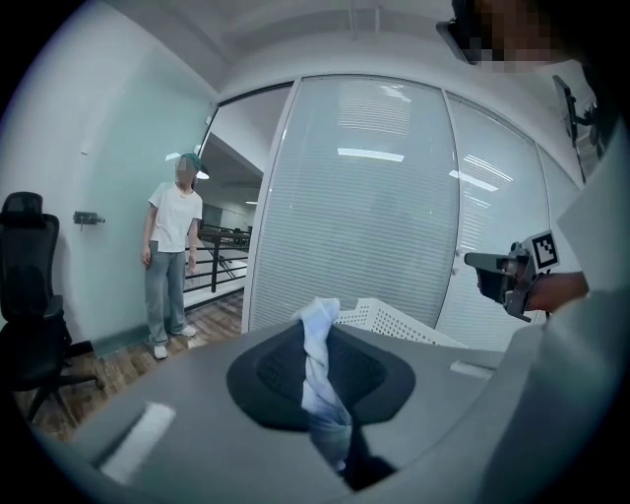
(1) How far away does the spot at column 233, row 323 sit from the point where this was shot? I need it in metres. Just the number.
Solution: 1.540
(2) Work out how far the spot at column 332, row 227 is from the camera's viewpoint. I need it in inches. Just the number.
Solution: 30.7
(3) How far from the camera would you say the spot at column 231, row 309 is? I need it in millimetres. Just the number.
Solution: 1820
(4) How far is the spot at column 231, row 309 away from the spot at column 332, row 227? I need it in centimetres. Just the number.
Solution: 187.2
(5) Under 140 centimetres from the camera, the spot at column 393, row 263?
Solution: Yes.
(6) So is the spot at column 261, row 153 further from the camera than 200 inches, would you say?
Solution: No.
